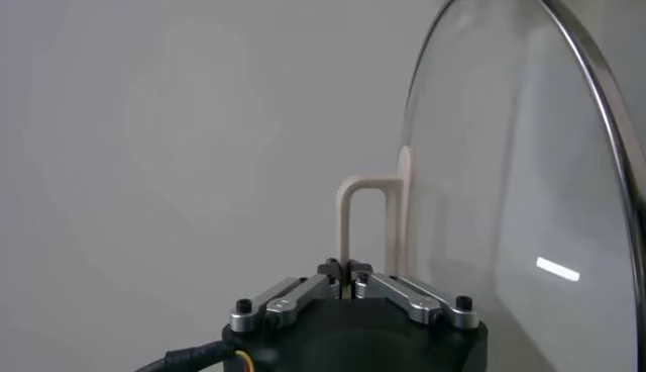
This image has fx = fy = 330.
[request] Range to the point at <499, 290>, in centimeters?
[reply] 57.4
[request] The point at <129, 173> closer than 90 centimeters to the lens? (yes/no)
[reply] Yes.
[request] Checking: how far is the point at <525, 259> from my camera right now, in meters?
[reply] 0.490
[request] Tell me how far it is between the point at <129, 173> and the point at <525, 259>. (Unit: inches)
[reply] 27.2
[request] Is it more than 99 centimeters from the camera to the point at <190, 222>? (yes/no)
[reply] No.
